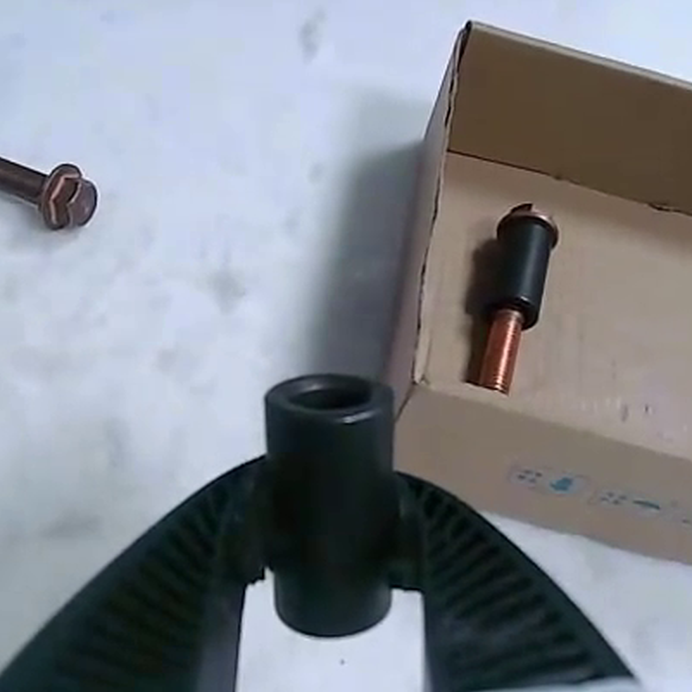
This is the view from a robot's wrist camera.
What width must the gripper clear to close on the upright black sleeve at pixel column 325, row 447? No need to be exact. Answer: Around 2 cm across.
